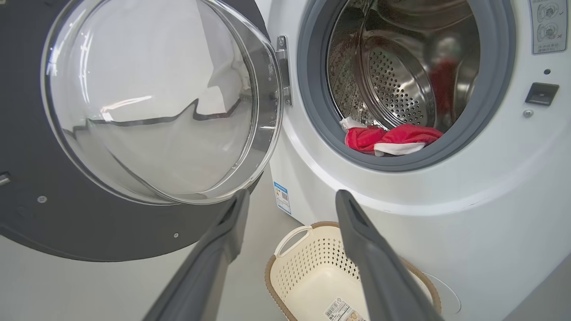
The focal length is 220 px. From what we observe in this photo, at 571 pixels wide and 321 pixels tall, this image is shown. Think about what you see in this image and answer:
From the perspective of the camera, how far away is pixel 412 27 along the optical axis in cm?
53.5

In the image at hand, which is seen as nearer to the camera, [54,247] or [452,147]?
[54,247]

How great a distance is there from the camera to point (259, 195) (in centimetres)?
85.3

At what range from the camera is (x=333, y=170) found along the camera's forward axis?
49.7 cm

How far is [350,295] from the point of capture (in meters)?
0.495

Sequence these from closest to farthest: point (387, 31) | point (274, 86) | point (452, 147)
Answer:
1. point (452, 147)
2. point (274, 86)
3. point (387, 31)

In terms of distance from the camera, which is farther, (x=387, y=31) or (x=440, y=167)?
(x=387, y=31)

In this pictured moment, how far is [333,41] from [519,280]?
508 millimetres

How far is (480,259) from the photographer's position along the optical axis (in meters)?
0.311

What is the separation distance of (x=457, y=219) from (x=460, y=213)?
13 millimetres

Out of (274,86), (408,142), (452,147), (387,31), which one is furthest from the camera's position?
(387,31)

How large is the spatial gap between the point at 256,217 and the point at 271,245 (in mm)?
132

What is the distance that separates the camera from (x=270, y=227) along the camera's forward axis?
0.713 meters

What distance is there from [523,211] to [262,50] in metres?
0.473

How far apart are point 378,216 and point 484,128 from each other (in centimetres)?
23.2

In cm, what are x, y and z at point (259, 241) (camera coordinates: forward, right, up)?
(66.5, -7.3, -25.3)

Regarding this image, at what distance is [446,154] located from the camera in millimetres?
308

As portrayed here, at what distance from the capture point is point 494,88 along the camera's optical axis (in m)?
0.240

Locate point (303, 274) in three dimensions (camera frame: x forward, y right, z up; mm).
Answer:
(530, 49, -283)

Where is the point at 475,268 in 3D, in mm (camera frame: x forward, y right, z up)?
(322, 300, -169)

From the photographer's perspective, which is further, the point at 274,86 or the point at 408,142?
the point at 274,86

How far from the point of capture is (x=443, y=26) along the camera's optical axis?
488 millimetres

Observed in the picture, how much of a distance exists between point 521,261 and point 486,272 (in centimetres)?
5.5
